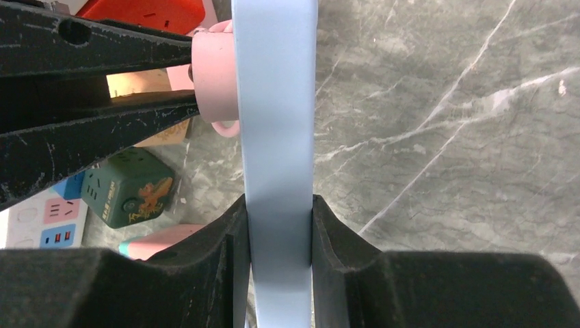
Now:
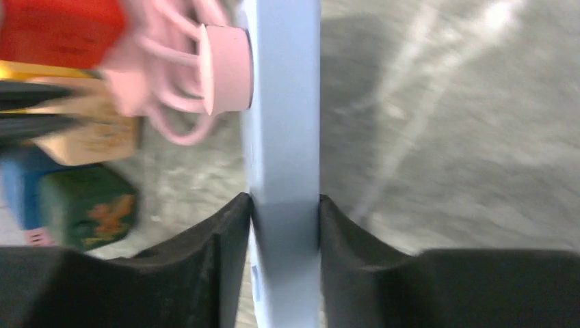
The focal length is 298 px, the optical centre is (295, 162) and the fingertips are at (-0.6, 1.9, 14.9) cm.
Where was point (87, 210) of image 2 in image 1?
[139, 188]
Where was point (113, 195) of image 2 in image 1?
[159, 177]
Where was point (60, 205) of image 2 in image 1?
[118, 182]
